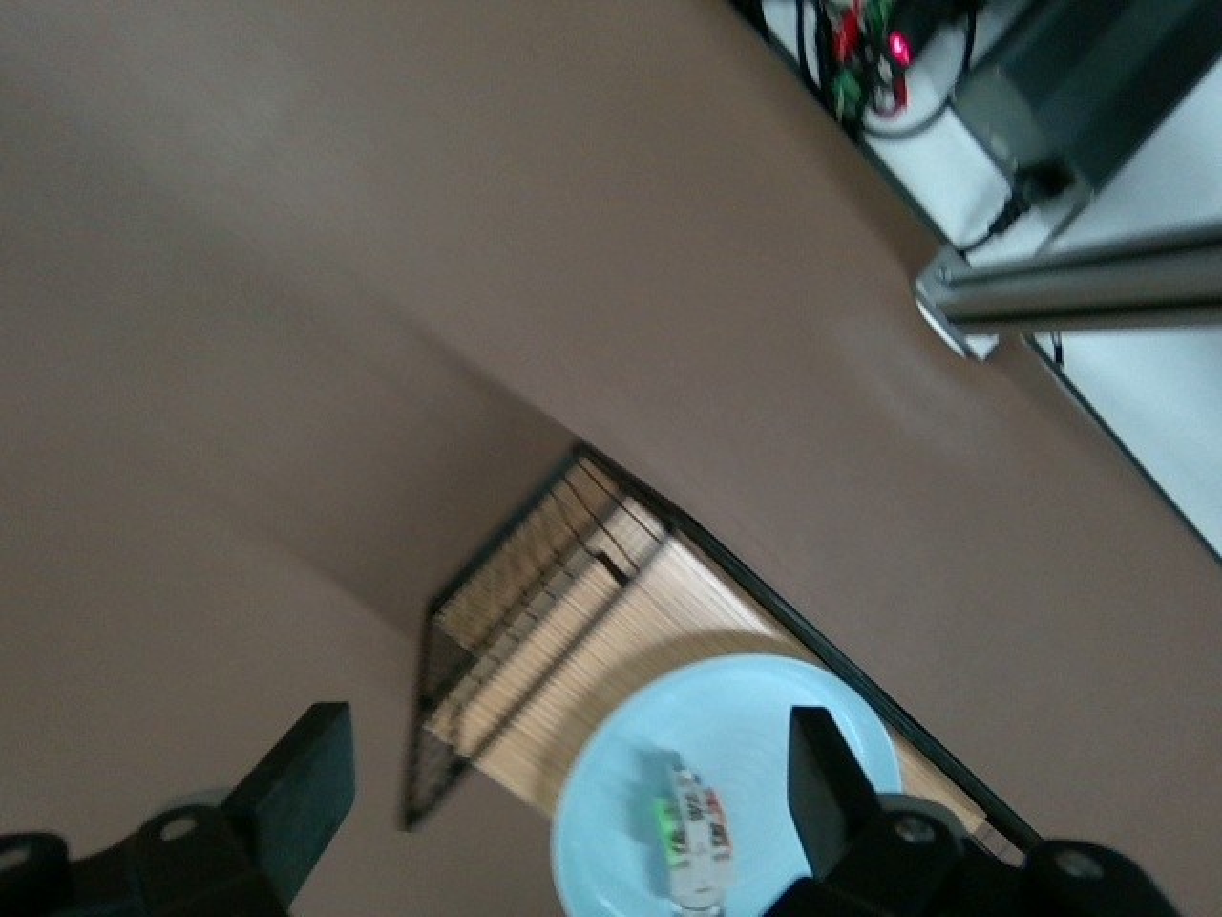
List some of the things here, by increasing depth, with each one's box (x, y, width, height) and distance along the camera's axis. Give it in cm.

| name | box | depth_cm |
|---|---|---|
| black wire rack | [405, 443, 636, 409] | 35.8 |
| light blue plate | [552, 655, 347, 262] | 37.7 |

